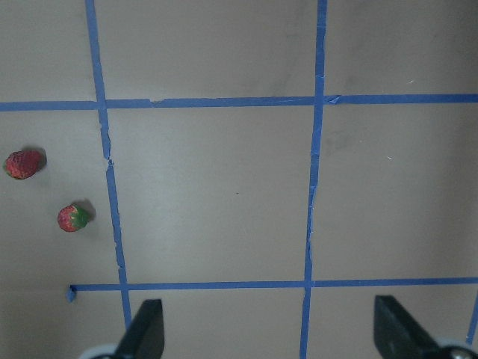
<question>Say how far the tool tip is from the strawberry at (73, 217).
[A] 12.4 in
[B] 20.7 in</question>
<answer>[A]</answer>
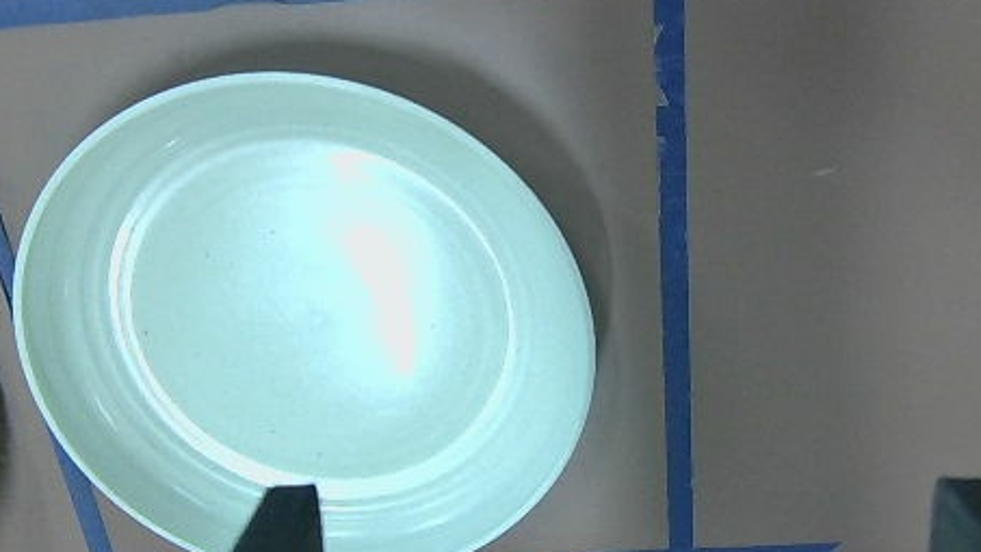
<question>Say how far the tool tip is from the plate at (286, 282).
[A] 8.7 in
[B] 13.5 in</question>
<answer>[A]</answer>
